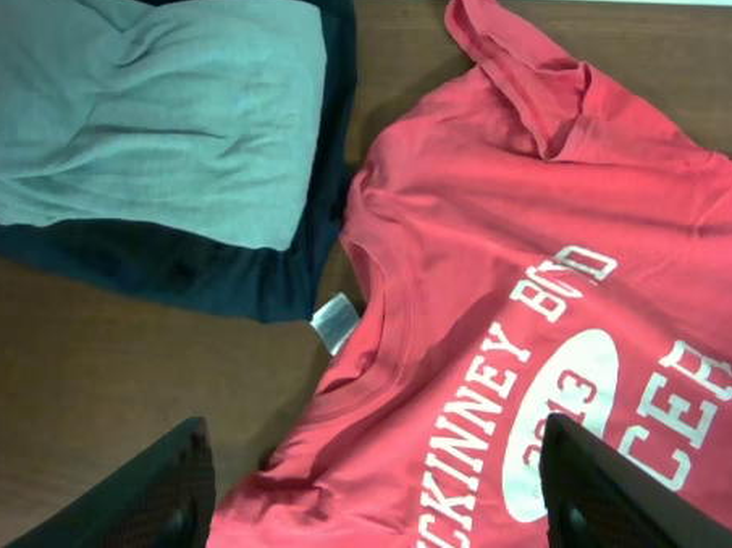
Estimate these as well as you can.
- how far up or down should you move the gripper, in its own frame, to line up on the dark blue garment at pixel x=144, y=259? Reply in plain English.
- It's 8.7 centimeters down.
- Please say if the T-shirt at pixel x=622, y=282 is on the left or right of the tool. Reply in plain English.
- Should be right.
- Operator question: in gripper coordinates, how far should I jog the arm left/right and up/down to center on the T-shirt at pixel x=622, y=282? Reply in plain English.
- Move the gripper 18.2 centimeters right and 11.7 centimeters down.
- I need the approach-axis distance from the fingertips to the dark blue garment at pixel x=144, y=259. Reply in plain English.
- 25.1 centimeters ahead.
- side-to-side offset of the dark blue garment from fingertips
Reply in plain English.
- Best guess: 16.1 centimeters left.
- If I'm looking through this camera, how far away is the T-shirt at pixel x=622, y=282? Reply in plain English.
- Its depth is about 39.2 centimeters.
